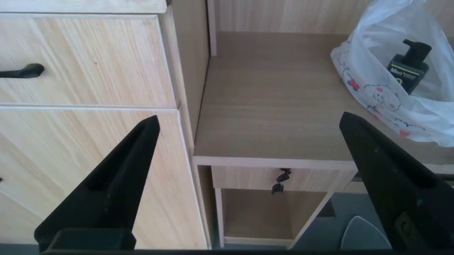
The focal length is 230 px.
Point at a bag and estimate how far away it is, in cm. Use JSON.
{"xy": [396, 20], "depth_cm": 56.5}
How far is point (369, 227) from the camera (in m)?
1.030
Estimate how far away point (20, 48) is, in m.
0.283
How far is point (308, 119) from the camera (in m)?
0.483
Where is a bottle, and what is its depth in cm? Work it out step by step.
Pixel: (407, 67)
Opposite edges: (396, 55), (425, 74)
Size in pixels = √((425 - 396)² + (74 - 55)²) = 35 px
Actual size ≈ 6.1 cm
Distance = focal length × actual size / size in pixels = 230 × 6.1 / 35 = 40.1 cm
